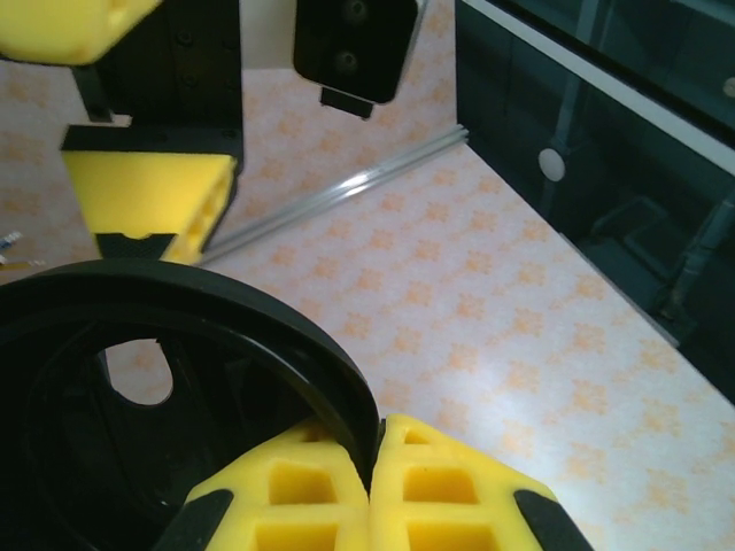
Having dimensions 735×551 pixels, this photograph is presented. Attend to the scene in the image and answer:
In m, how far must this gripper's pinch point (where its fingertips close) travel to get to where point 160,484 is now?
0.047

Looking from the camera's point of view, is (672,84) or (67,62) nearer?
(67,62)

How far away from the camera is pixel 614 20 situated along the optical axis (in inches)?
84.48

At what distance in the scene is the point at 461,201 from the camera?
0.898 meters

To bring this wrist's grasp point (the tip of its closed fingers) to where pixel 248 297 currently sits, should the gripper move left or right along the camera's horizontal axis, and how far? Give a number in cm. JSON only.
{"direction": "left", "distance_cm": 2.1}

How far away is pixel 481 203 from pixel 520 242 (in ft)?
0.388

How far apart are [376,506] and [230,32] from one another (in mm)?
155

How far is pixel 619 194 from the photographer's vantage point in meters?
2.416

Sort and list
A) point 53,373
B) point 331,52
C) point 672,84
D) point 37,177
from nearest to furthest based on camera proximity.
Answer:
point 53,373 → point 331,52 → point 37,177 → point 672,84

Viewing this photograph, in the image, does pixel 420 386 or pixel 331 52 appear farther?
pixel 420 386

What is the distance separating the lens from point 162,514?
95mm

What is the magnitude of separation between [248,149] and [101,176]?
67.3 centimetres

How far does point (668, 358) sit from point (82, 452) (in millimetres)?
768

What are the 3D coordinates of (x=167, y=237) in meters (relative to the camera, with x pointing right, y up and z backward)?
(-0.067, 0.011, -0.146)

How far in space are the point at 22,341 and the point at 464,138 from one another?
97.8 centimetres

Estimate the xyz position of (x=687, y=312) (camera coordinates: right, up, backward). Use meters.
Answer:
(1.479, -0.193, -2.086)

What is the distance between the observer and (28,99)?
0.588 metres

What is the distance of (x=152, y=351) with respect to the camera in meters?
0.824

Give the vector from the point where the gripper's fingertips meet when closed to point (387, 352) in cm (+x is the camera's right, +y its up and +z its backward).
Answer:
(2.5, -10.0, -65.4)

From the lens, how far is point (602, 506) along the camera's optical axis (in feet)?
1.904

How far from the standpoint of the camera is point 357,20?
0.509 ft

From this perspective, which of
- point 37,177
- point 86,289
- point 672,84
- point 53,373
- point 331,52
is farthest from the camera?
point 672,84

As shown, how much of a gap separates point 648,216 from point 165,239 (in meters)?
2.674

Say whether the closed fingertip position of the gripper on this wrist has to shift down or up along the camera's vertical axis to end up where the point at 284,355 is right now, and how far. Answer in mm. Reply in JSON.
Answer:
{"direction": "up", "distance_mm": 22}

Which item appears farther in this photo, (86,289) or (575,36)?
(575,36)

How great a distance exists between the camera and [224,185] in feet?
0.580

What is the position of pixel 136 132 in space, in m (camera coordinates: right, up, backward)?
(-0.090, 0.053, -0.170)
